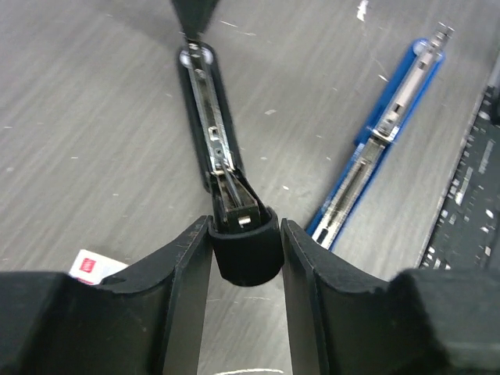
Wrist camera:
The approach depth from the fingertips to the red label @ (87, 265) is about 0.7 inches.
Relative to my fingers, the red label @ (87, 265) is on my left.
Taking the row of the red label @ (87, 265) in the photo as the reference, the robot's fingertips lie above it.
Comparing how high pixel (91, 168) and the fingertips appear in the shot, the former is higher.
